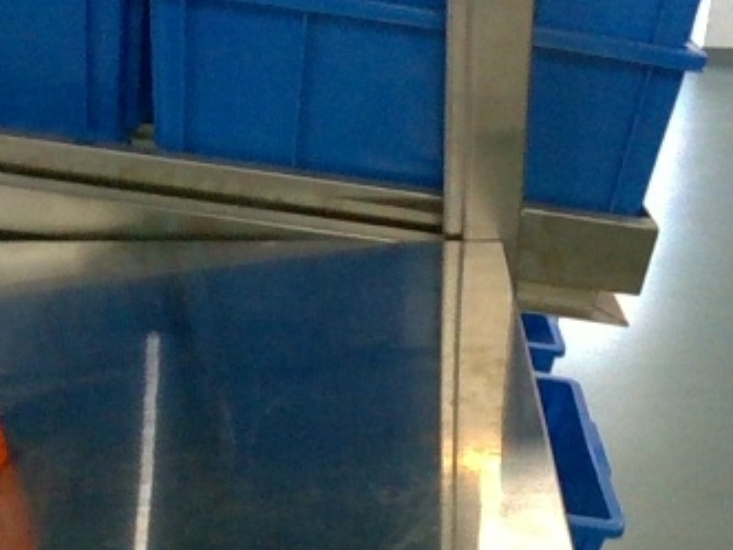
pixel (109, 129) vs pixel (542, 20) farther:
Pixel (109, 129).
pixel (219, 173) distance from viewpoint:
786 mm.
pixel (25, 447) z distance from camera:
481 mm.
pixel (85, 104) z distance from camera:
861 mm.
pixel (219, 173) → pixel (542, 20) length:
299 mm.
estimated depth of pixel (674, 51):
749 mm.
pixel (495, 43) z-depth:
680 mm.
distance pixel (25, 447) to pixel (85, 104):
461 mm.
